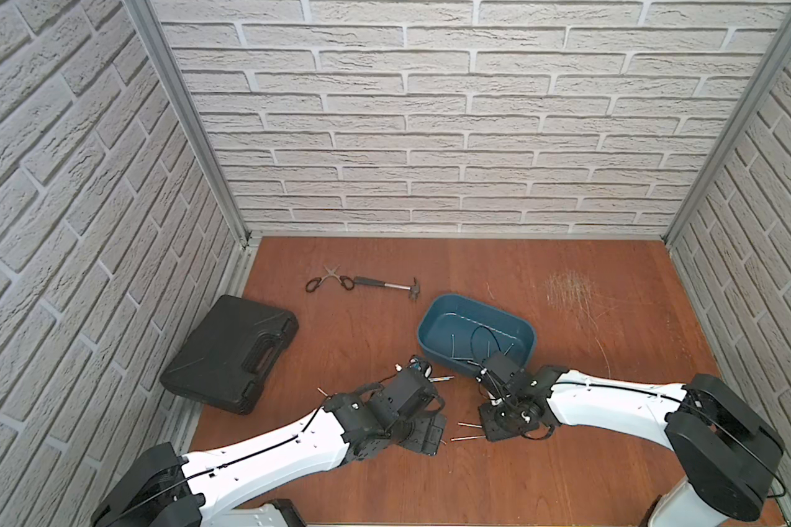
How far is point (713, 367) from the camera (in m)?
0.994
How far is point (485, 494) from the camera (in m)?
0.821
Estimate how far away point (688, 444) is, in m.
0.455
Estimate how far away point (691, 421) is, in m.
0.469
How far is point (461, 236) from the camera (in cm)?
125.8
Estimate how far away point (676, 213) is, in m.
1.203
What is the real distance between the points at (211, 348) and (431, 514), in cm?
55.7
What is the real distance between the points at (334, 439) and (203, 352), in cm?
53.8
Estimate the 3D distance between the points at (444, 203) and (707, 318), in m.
0.723
